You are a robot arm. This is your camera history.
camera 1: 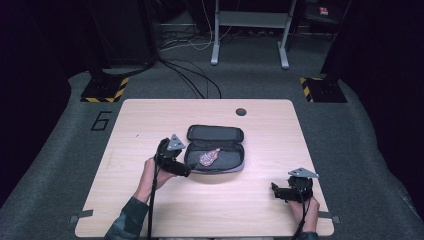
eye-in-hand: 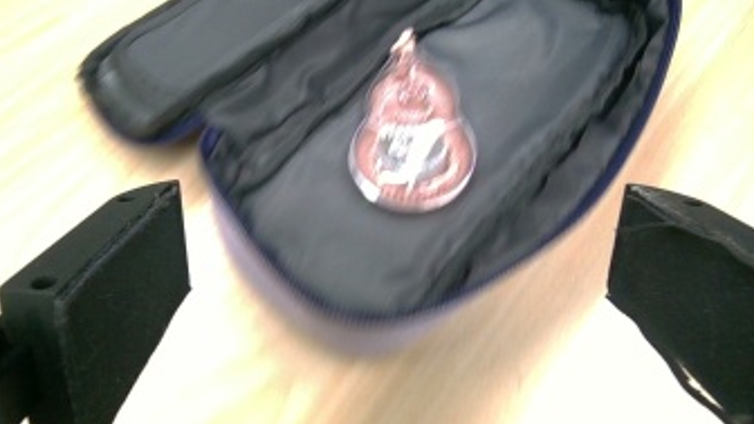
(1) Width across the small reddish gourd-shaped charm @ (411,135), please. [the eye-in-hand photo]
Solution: About 52 millimeters.
